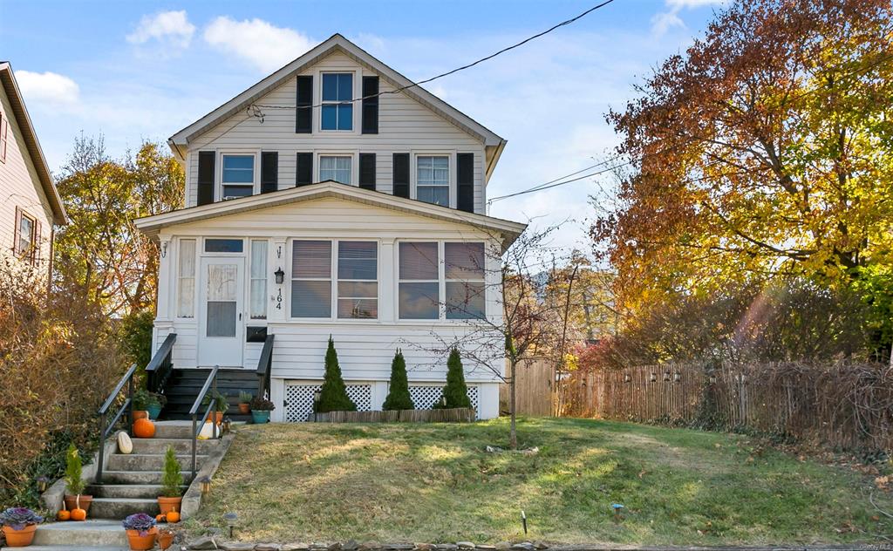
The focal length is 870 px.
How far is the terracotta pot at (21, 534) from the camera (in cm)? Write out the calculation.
Endpoints: (0, 528), (37, 527)
Actual size ≈ 39.1 cm
Size in the image = √((37 − 0)² + (528 − 527)²) = 37 px
Depth = focal length × actual size / size in the image = 870 × 39.1 / 37 = 919.4 cm
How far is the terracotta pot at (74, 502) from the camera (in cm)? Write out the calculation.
Endpoints: (64, 499), (92, 502)
Actual size ≈ 33.2 cm
Size in the image = √((92 − 64)² + (502 − 499)²) = 28 px
Depth = focal length × actual size / size in the image = 870 × 33.2 / 28 = 1031.6 cm
